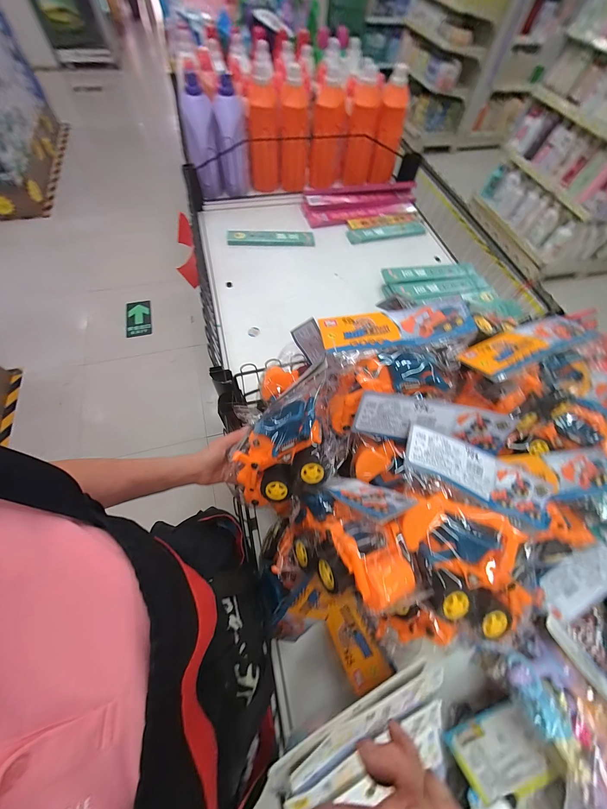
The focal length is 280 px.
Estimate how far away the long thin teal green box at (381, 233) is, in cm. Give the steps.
Edge pixels: (347, 238), (424, 227)
True size ~ 32.0 cm
Apparent size = sqrt((424 - 347)**2 + (238 - 227)**2) = 78 px
Distance = focal length * true size / apparent size = 280 * 32.0 / 78 = 114.9 cm
